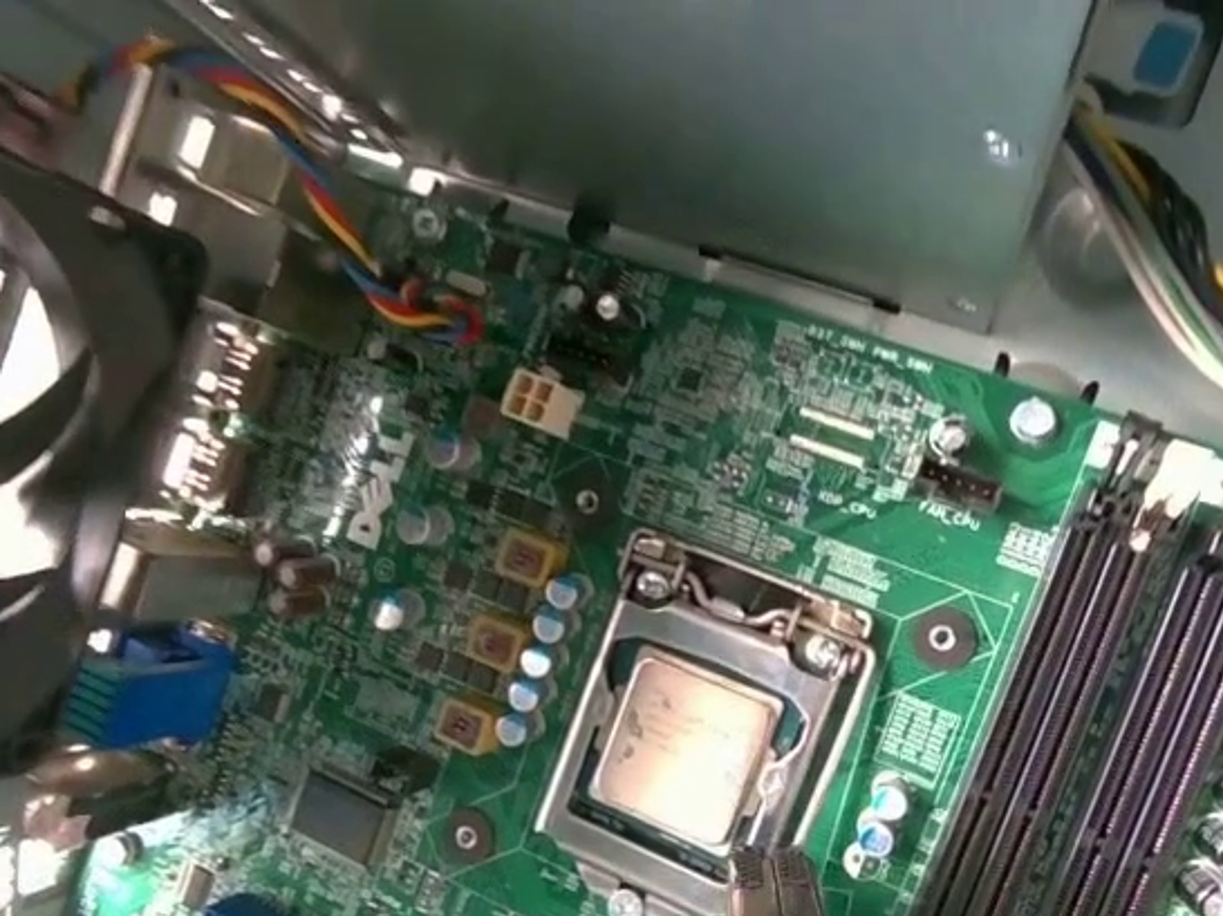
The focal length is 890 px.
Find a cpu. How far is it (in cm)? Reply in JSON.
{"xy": [684, 749], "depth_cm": 17.3}
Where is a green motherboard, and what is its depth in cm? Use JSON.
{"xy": [402, 673], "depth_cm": 19.2}
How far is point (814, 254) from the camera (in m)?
0.164
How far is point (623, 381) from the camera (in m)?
0.181
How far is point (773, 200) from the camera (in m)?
0.144
